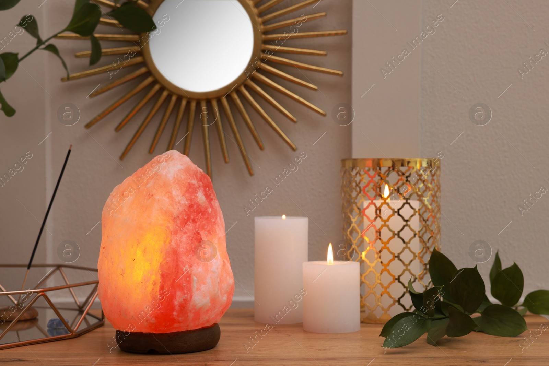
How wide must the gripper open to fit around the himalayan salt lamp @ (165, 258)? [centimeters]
About 12cm, judging by the image.
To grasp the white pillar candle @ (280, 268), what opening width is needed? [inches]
I'd estimate 2in.
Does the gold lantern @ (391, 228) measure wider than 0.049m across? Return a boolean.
true
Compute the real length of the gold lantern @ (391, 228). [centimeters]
I'd say 18cm.
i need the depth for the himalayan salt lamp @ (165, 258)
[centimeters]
Close to 64cm.
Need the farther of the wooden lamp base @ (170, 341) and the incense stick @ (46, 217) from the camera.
I'd go with the incense stick.
